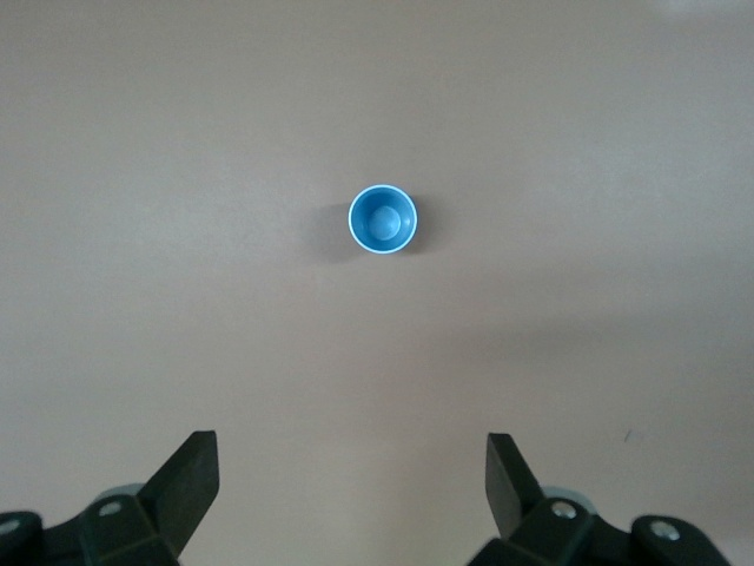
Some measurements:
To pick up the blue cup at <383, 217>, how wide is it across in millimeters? 84 millimeters
